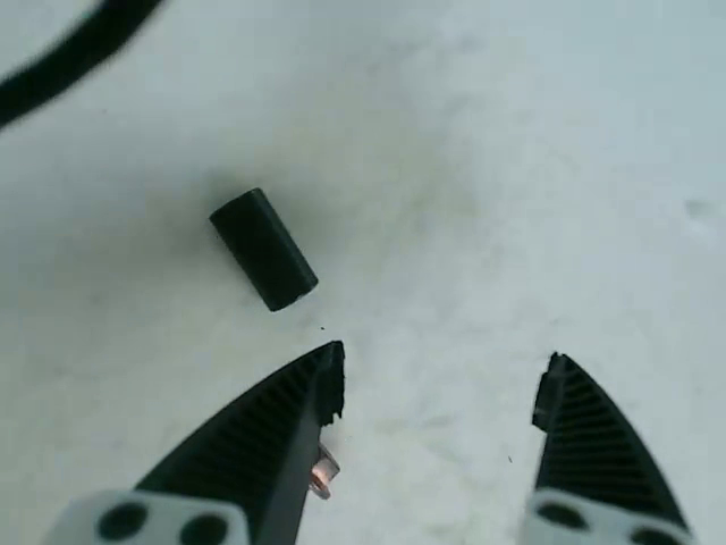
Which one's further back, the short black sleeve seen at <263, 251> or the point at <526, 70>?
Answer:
The point at <526, 70>
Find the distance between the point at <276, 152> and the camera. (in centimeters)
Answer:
About 16.5cm
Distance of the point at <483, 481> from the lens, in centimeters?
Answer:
About 19.0cm
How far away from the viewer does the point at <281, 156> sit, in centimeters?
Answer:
About 16.6cm
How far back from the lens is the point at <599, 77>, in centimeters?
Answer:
About 21.5cm
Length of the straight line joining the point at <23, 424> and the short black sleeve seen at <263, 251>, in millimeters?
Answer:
About 80mm
